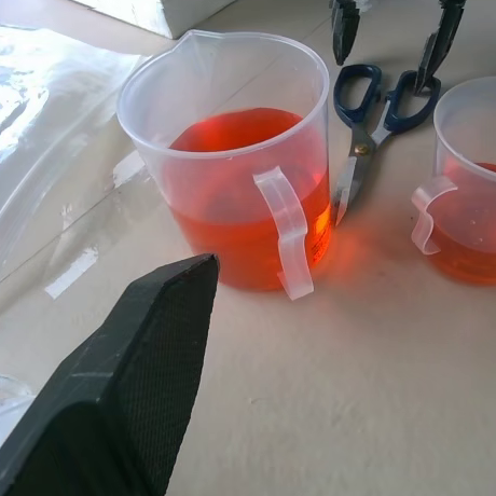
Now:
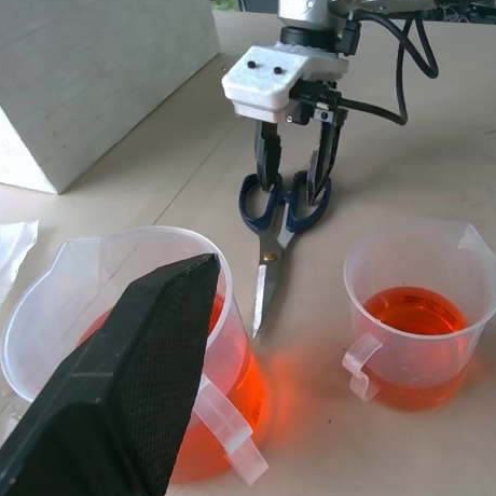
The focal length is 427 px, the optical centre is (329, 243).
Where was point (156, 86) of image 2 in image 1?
out of view
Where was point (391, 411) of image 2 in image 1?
[446, 279]
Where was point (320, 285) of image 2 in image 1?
[403, 158]
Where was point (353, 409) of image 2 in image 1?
[408, 268]
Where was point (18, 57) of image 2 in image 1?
out of view
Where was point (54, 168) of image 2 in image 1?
[173, 11]
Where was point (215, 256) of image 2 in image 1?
on the gripper
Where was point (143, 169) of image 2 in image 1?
[253, 30]
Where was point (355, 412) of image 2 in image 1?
[409, 271]
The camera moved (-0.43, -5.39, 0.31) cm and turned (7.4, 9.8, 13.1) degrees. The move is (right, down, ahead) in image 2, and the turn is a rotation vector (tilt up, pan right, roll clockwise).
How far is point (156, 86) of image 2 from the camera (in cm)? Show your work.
In image 1: out of view, so can't triangulate
Depth by eye ~ 48.5 cm
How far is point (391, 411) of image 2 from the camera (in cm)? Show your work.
In image 1: (446, 279)
Lens distortion: small
Corrected for the turn = (446, 279) rotated by (-7.4, -9.8, -13.1) degrees = (383, 314)
Disparity in y = 314 - 411 = -97 px
Pixels from centre = 314 - 243 = 71 px
Depth = (focal length * move down - pixels from centre * move ahead) / disparity = (427 * (-5.39) - 71 * 0.31) / (-97) = (-2301.53 - 22.01) / (-97) = -2323.54 / (-97) = 24.0 cm
